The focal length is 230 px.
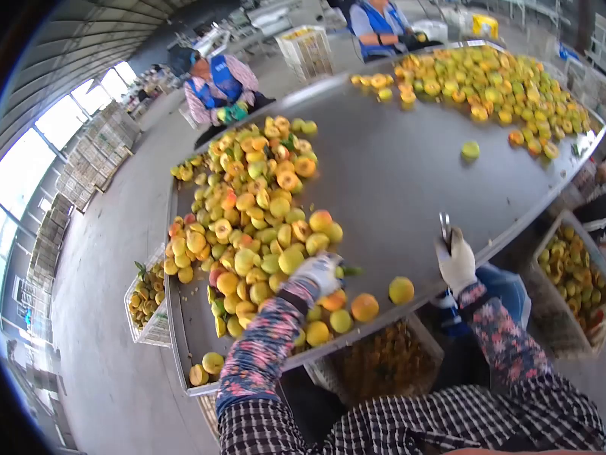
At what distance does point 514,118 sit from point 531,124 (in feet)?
0.288

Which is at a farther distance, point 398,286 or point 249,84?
point 249,84

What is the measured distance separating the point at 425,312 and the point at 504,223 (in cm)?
54.5

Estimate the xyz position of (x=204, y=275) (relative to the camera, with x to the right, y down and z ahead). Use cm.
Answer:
(-35.3, 16.6, 76.3)

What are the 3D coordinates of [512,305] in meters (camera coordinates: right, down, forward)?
(0.696, 0.265, 0.518)

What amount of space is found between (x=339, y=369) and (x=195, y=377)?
0.527 meters

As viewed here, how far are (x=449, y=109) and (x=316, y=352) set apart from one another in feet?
3.357

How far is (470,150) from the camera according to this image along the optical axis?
0.601 meters

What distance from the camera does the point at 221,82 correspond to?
1192mm

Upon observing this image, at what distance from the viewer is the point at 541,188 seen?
0.458 meters

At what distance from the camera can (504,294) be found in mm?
579

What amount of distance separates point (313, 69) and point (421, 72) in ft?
4.464

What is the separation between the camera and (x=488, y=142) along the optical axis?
62.7cm

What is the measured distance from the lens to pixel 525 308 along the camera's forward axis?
41.5 centimetres

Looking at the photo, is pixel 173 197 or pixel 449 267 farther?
pixel 173 197

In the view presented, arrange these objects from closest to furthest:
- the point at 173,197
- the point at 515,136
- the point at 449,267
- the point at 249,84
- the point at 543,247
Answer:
the point at 449,267, the point at 543,247, the point at 515,136, the point at 173,197, the point at 249,84

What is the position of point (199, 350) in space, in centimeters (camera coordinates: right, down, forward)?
(-34.0, 38.1, 61.4)

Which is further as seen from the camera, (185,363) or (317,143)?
(317,143)

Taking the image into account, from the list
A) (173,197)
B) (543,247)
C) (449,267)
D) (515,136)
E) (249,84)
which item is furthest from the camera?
(249,84)

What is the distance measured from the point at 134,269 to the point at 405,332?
2.130 m

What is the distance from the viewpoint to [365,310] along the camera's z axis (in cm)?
48.6

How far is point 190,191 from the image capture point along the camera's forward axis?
1161 mm

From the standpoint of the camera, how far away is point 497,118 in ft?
2.123
